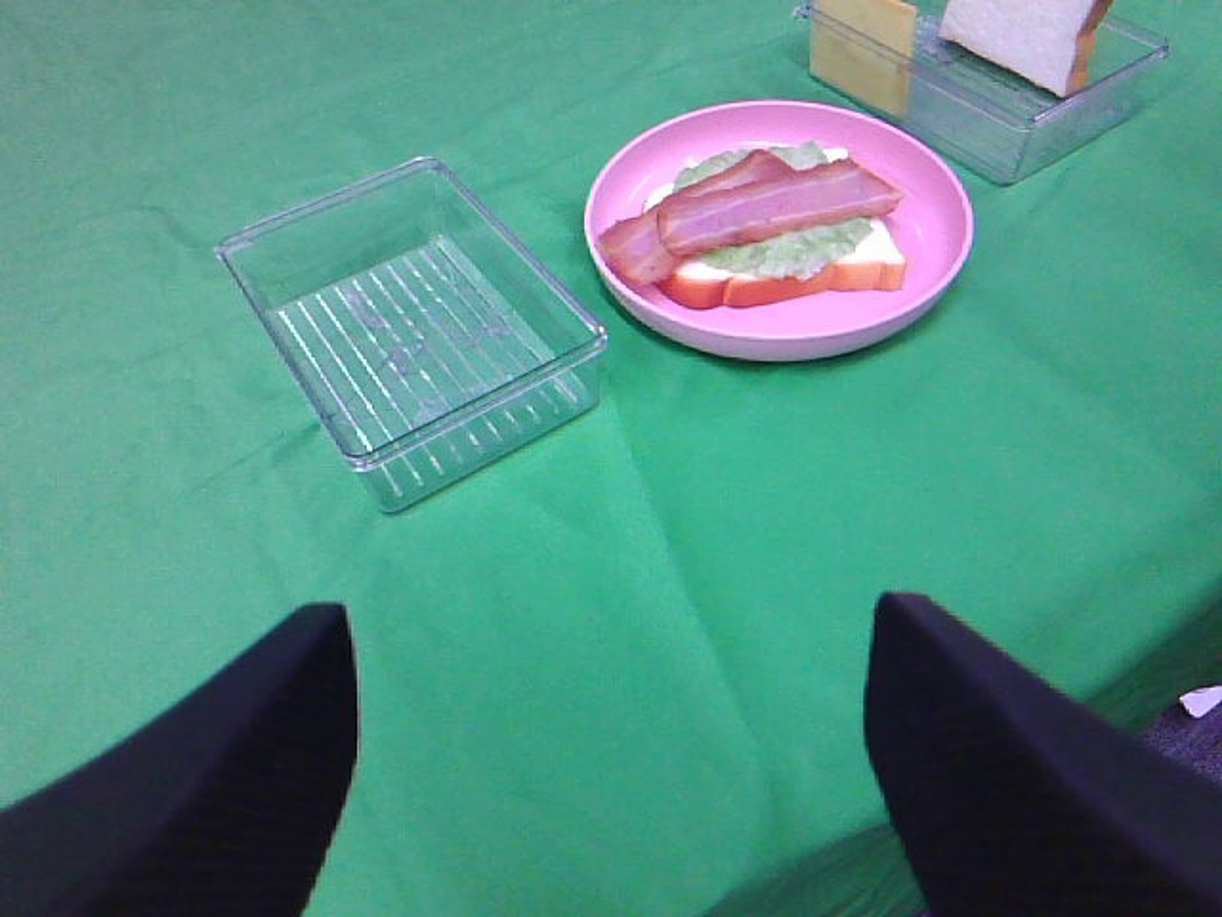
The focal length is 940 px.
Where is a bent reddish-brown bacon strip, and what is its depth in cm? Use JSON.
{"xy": [833, 191], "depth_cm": 52.8}
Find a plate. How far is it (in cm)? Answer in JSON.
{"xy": [930, 224], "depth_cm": 53.2}
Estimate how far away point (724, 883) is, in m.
0.333
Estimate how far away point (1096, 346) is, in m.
0.484
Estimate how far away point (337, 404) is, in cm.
49.0
